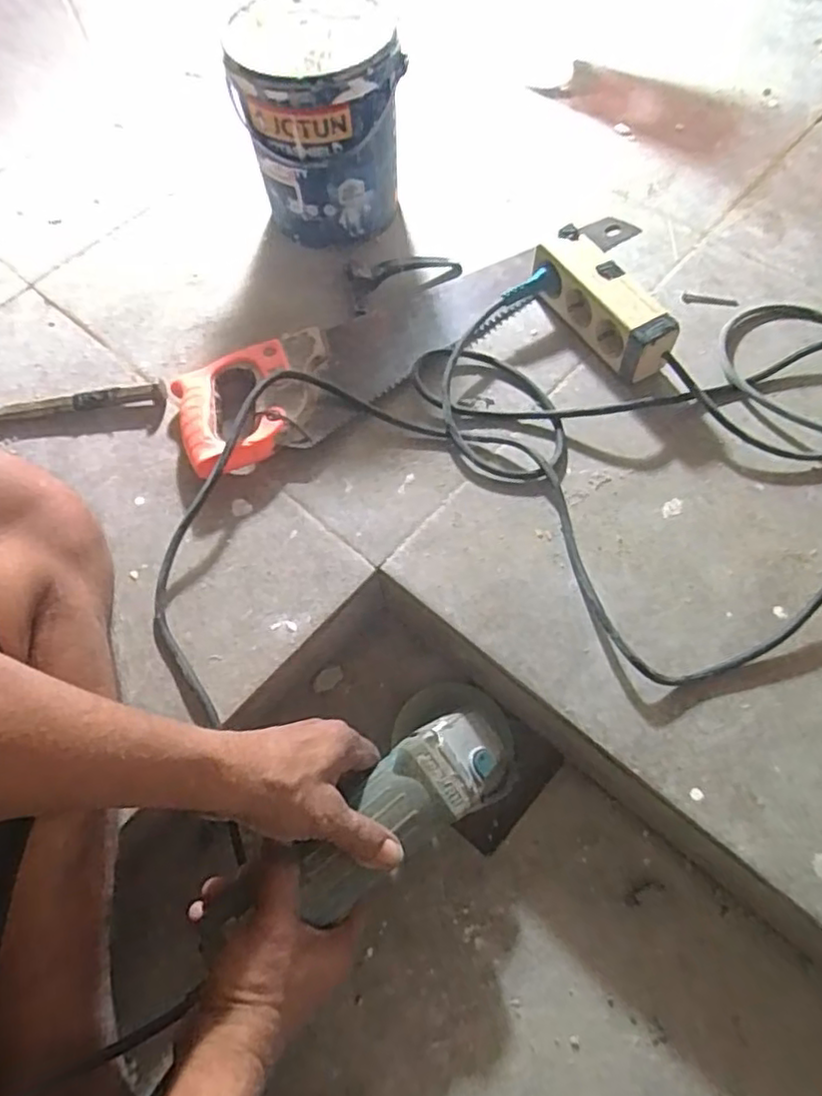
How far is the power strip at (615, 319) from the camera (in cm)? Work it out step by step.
Edges: (540, 243), (663, 366)
Actual span ≈ 16.0 cm
Span in the image = sqrt((663 - 540)^2 + (366 - 243)^2) = 174 px
Focal length ≈ 660 px
Distance from the camera = focal length * actual span / span in the image = 660 * 16.0 / 174 = 60.7 cm
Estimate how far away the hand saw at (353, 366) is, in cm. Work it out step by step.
Edges: (177, 431), (532, 269)
Actual span ≈ 36.7 cm
Span in the image = sqrt((532 - 177)^2 + (431 - 269)^2) = 390 px
Distance from the camera = focal length * actual span / span in the image = 660 * 36.7 / 390 = 62.1 cm
